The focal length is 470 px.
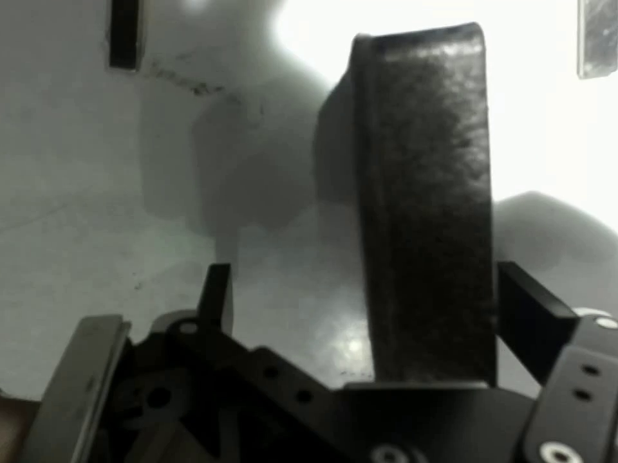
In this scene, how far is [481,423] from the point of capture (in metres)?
0.088

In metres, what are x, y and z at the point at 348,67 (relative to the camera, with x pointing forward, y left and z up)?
(0.146, -0.012, 0.050)

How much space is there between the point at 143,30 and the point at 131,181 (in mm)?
51

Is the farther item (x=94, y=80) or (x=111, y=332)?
(x=94, y=80)

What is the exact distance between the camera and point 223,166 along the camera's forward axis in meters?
0.161

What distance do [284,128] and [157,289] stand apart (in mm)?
76

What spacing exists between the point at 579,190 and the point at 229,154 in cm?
11.2

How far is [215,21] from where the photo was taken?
0.492 ft

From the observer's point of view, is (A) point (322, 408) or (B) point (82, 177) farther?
(B) point (82, 177)

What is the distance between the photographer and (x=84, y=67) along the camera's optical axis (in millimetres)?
157

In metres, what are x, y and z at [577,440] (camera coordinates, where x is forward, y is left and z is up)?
(0.074, -0.040, -0.032)

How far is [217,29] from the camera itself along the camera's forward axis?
0.150 metres

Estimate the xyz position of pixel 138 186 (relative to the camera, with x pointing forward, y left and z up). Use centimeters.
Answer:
(16.5, 6.1, 1.6)

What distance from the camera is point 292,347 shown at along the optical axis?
6.85 inches

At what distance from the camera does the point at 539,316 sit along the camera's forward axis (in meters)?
0.135

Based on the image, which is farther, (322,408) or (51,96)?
(51,96)

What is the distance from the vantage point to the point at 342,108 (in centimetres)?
15.3

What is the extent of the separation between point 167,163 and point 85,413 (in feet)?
0.323

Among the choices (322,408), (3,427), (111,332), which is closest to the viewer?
(322,408)

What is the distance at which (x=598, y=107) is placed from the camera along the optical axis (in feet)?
0.481

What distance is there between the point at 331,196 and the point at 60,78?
103 mm

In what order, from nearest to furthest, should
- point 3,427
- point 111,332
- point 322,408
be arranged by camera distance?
point 322,408 < point 111,332 < point 3,427

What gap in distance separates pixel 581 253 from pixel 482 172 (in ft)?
0.202
